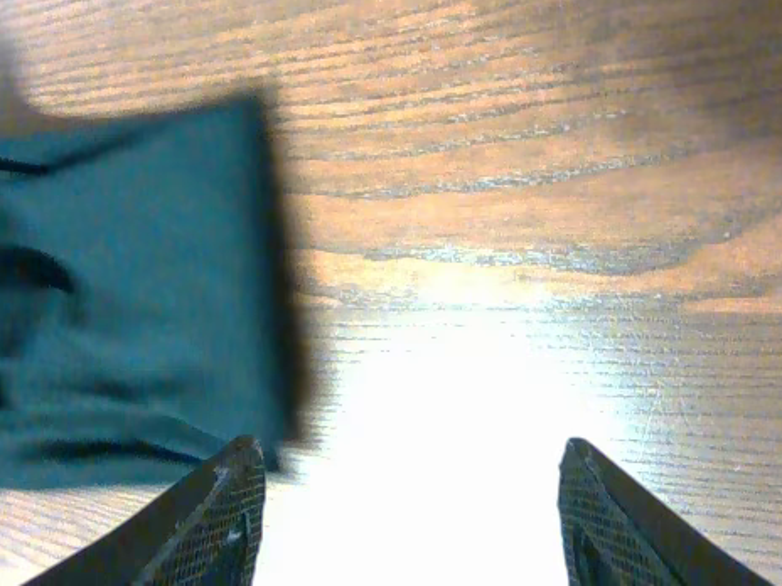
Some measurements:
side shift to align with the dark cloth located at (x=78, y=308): Left: 18.5 centimeters
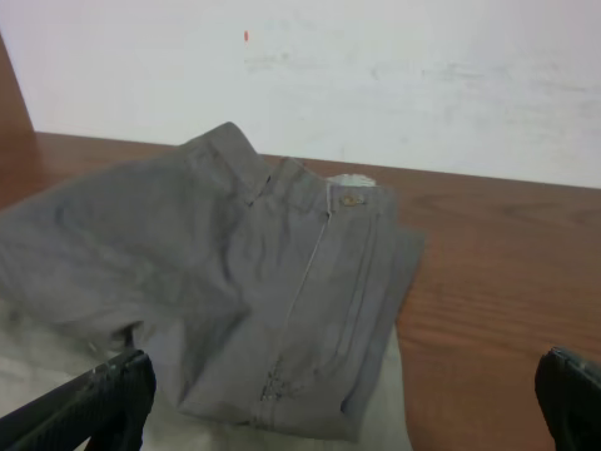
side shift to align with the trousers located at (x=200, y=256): Left: 11.4 centimeters
